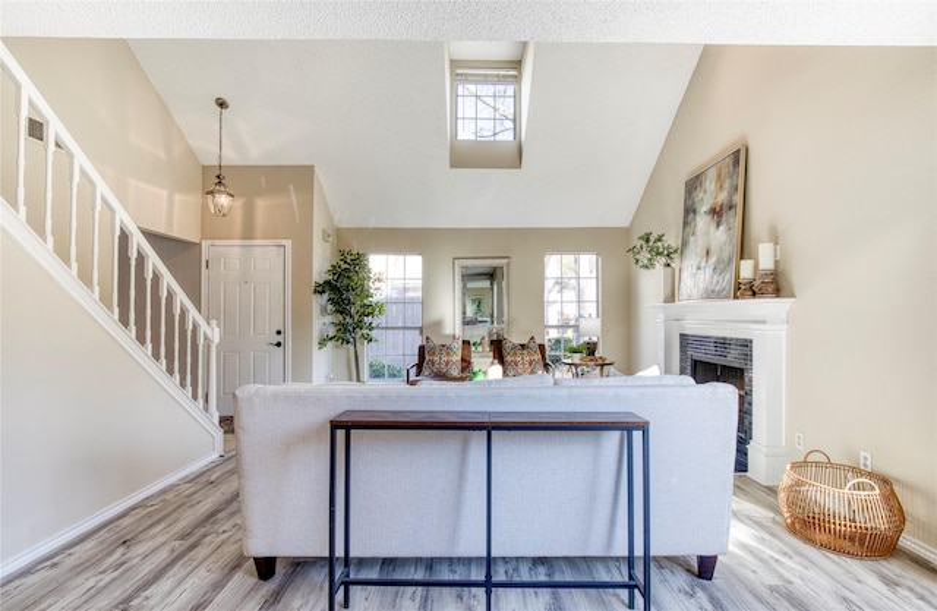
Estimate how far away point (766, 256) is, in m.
3.199
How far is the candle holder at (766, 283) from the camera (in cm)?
318.8
